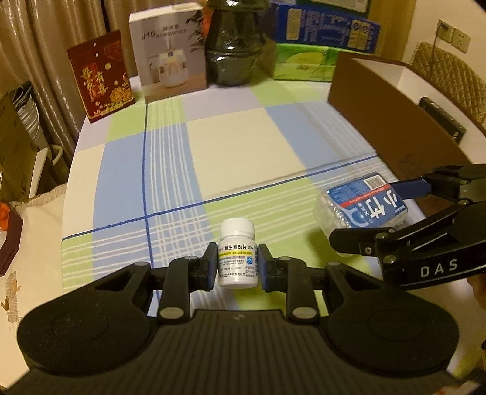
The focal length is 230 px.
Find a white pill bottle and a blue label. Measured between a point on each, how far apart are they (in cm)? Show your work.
White pill bottle: pixel (237, 249), depth ≈ 14.0 cm
Blue label: pixel (367, 200), depth ≈ 16.9 cm
Difference across the image ≈ 11.3 cm
Depth difference = 16.9 − 14.0 = 2.9 cm
Straight-line distance = √(difference across the image² + depth difference²) = √(11.3² + 2.9²) = 11.7 cm
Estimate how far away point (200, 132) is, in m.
0.353
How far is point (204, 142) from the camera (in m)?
0.337
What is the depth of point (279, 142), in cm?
33.9
